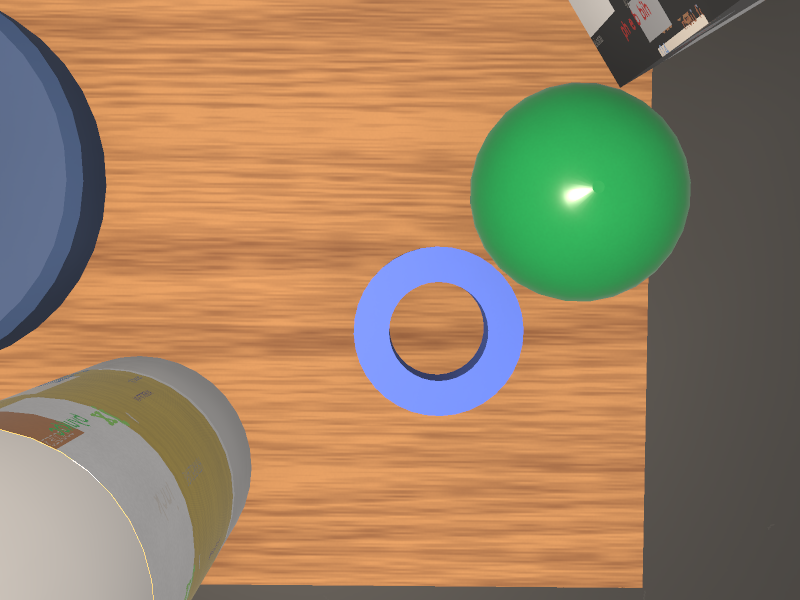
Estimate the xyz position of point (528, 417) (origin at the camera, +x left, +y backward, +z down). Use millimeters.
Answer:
(-44, -375, 40)

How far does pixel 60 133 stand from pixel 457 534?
0.605 ft

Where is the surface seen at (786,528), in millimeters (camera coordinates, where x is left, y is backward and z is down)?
(-132, -378, 78)

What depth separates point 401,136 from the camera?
0.371m

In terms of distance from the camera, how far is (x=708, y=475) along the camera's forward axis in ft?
1.236

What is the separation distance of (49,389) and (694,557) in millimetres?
223

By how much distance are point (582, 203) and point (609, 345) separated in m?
0.083

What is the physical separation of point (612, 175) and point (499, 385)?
8.4cm

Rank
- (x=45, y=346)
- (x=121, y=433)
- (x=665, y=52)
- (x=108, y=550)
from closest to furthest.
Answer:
(x=108, y=550)
(x=121, y=433)
(x=665, y=52)
(x=45, y=346)

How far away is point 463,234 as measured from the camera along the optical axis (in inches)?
14.66

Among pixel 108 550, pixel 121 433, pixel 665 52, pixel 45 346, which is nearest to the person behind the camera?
pixel 108 550

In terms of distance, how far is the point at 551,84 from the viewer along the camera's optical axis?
37.0cm

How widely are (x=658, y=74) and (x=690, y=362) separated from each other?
0.098m

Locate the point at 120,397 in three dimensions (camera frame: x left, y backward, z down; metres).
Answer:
(0.074, -0.291, 0.026)

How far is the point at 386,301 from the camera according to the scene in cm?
35.4

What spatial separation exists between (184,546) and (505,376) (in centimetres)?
13.3

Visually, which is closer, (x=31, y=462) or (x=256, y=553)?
(x=31, y=462)

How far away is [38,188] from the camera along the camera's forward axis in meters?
0.337

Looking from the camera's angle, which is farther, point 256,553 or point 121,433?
point 256,553

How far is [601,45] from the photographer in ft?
1.186

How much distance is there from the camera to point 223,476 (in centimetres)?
32.1

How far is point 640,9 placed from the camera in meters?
0.305
